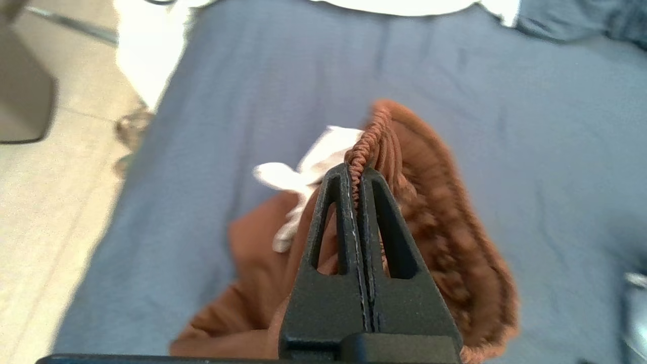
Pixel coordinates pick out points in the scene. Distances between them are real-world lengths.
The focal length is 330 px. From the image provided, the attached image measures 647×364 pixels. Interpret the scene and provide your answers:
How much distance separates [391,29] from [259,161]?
26.8 centimetres

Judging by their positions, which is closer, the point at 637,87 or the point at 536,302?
the point at 536,302

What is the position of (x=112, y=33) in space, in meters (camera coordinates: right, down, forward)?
(-0.666, -0.486, 1.041)

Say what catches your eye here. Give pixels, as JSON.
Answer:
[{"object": "white drawstring", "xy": [308, 172]}]

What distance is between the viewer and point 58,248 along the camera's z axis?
79.6 centimetres

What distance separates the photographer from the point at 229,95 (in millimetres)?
362

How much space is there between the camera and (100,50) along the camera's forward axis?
1.026 metres

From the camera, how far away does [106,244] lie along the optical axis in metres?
0.301

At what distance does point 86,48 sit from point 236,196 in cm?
103.7

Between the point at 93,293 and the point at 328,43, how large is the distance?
36.8 cm

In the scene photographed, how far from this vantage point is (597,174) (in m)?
0.469

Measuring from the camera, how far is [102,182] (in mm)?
887

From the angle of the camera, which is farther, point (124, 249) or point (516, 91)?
point (516, 91)

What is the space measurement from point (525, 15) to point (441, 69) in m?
0.221

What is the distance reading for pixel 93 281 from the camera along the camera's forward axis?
0.945 ft

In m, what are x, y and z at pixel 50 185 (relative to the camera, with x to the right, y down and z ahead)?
(-0.716, -0.001, 0.862)

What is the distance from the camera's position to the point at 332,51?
16.28 inches
